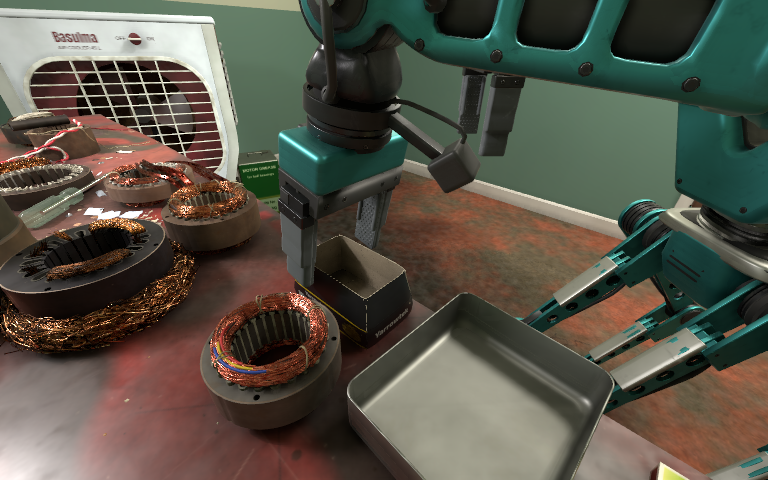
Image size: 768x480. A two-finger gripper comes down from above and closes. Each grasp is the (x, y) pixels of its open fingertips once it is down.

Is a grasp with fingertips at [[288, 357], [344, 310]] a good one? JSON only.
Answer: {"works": true}

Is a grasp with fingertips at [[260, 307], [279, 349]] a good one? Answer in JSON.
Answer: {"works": true}

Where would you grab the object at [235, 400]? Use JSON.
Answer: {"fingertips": [[294, 347], [347, 320]]}

